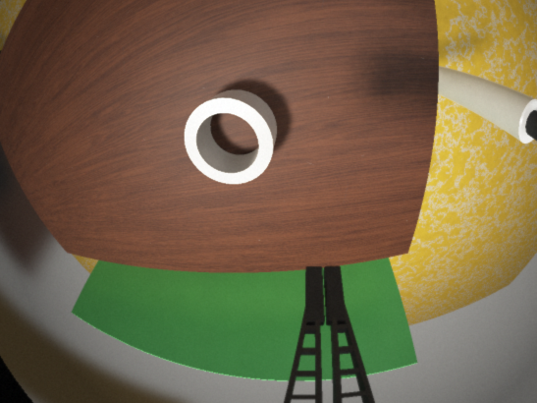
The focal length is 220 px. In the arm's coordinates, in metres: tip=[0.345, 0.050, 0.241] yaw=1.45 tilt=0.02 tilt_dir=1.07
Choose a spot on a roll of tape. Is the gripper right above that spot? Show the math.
Roll of tape: pixel (218, 156)
Where the gripper would land: (309, 131)
Offset right in the picture: about -0.120 m
Offset up in the picture: about -0.024 m
Picture right, in the arm's axes = (cos(yaw), sin(yaw)) = (cos(1.45), sin(1.45)) = (0.121, 0.993)
Picture up, in the arm's axes = (-sin(yaw), cos(yaw)) = (-0.993, 0.121)
Move = offset right * picture right + offset up * picture up = -0.120 * (0.121, 0.993) + (-0.024) * (-0.993, 0.121) = (0.009, -0.122) m
Goal = tip + move = (0.345, 0.050) + (0.009, -0.122) = (0.354, -0.072) m
Distance to move = sqrt(0.009^2 + (-0.122)^2) = 0.122 m
Lined up (within 0.02 m)? 0.122 >= 0.02, so no
